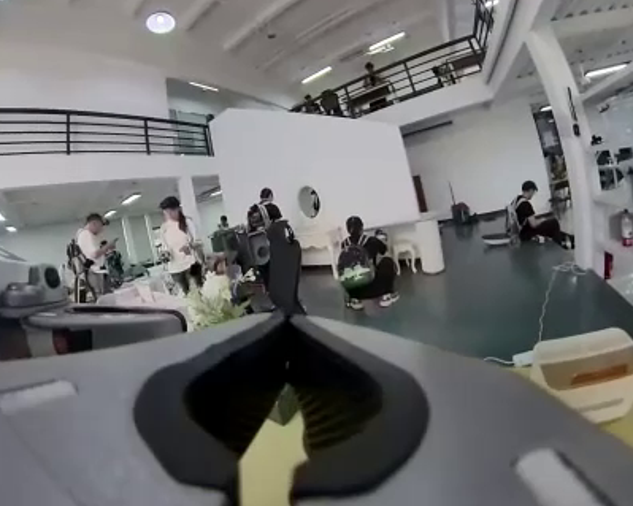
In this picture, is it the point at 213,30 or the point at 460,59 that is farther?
the point at 213,30

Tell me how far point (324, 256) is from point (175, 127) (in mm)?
4270

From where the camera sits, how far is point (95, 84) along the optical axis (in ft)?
8.80

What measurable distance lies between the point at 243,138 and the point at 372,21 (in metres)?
5.26

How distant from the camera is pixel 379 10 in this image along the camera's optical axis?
4.36 m

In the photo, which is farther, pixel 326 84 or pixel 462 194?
pixel 326 84

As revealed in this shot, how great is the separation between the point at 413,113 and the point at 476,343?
4033mm

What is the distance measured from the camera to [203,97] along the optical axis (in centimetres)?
581.0

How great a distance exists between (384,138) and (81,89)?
548.9 cm

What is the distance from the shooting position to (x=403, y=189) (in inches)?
127.83

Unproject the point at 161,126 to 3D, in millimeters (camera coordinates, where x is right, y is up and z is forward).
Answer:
(-3282, 2571, 3941)

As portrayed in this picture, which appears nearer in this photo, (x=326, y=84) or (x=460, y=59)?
(x=460, y=59)

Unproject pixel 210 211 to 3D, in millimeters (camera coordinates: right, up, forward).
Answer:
(-3678, 1344, 7732)

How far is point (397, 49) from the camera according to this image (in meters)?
5.62

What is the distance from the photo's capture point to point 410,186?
3196 mm

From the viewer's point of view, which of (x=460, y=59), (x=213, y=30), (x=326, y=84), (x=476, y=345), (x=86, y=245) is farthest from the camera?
(x=326, y=84)

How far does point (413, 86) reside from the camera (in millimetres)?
3969

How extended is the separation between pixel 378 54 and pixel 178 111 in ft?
21.63

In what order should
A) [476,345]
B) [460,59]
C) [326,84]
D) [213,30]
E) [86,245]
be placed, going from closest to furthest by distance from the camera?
1. [476,345]
2. [86,245]
3. [460,59]
4. [213,30]
5. [326,84]

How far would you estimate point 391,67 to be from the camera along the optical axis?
3.93 meters

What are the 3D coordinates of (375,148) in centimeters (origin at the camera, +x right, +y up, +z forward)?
(87.6, 147.0, 320.9)

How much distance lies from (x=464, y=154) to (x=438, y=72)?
1.88 metres

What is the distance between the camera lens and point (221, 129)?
4.36 metres
